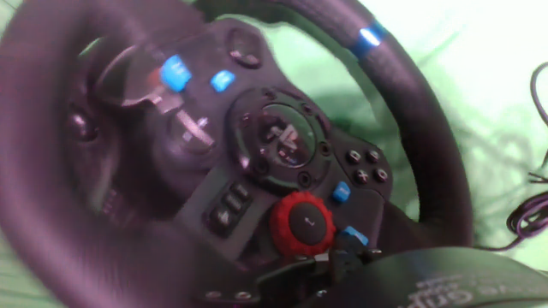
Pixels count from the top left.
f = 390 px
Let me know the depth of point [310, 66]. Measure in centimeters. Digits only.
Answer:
36.0
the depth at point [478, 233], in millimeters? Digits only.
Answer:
396
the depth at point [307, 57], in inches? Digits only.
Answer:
14.1
